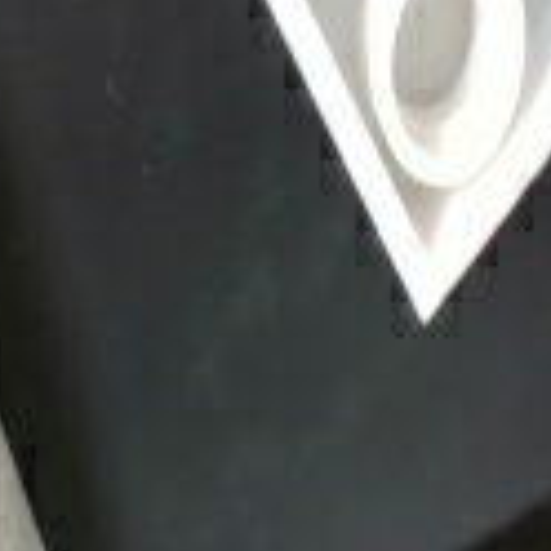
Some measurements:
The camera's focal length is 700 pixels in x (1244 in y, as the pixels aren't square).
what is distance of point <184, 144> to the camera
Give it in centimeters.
Estimated at 18.9 centimeters.

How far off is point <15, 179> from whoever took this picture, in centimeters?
Close to 18.7 centimeters.

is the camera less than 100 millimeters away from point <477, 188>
no

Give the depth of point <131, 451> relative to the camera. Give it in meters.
0.204 meters, roughly.

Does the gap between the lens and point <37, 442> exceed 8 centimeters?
yes

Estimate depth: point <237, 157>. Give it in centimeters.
Looks like 19.1 centimeters.

